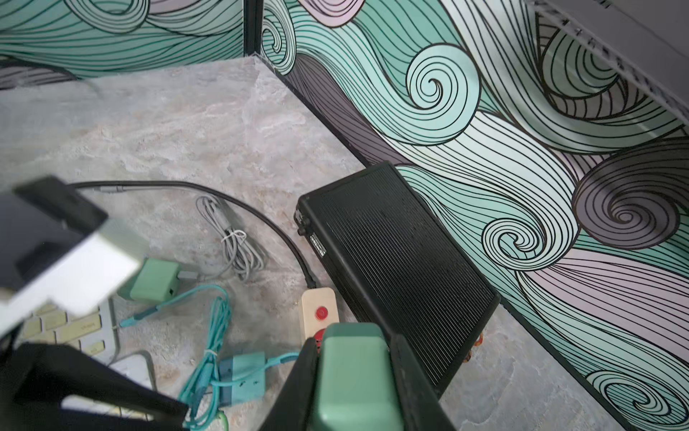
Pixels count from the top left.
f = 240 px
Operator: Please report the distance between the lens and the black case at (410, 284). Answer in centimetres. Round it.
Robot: Roughly 34 centimetres.
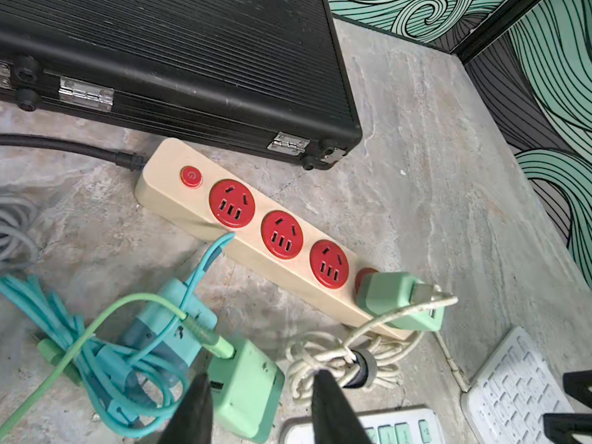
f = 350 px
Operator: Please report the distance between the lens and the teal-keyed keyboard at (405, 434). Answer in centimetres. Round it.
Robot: Roughly 27 centimetres.
